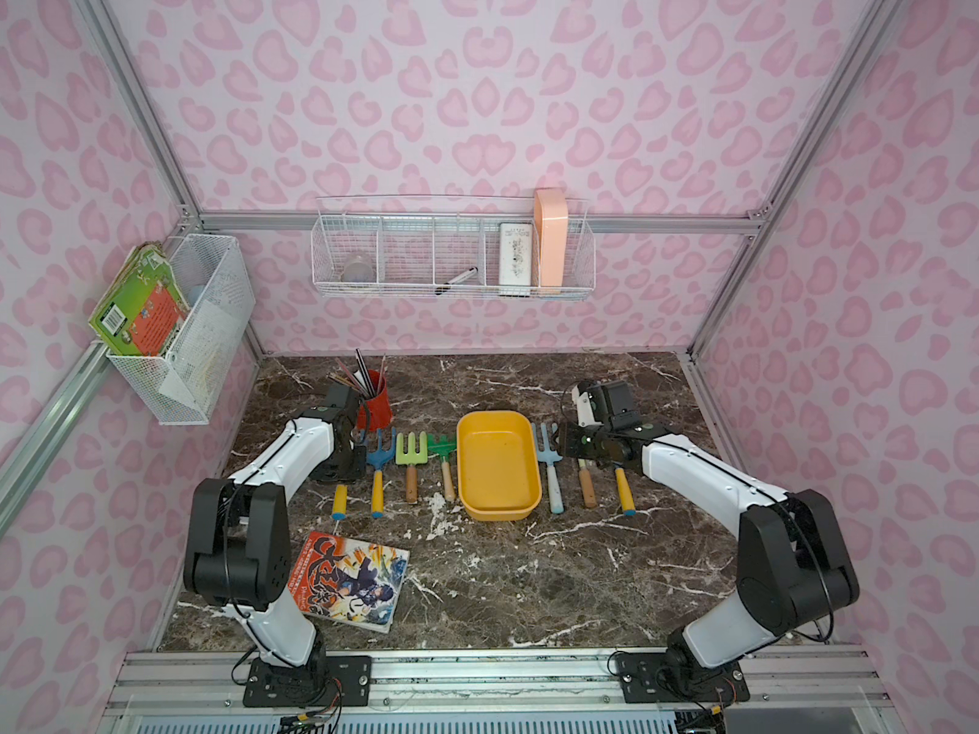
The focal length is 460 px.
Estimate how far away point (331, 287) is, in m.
1.026
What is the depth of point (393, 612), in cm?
81.6
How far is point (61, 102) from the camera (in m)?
0.668
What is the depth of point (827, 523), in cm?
46.7
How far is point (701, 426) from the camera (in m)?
1.080
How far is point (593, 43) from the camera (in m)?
0.760
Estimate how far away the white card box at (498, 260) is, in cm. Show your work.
Edge pixels: (498, 296), (499, 224)
Real size ≈ 14.9 cm
Size in pixels = √((499 − 498)² + (296 − 224)²) = 72 px
Depth = focal length × real size / size in pixels = 460 × 14.9 / 72 = 95.2 cm
